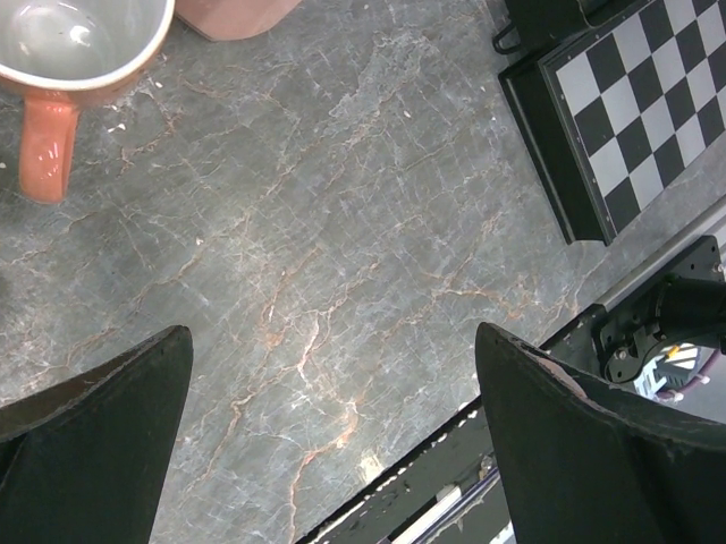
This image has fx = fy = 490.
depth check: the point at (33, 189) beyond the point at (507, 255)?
no
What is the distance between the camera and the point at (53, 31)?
24 cm
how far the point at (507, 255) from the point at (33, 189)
33 cm
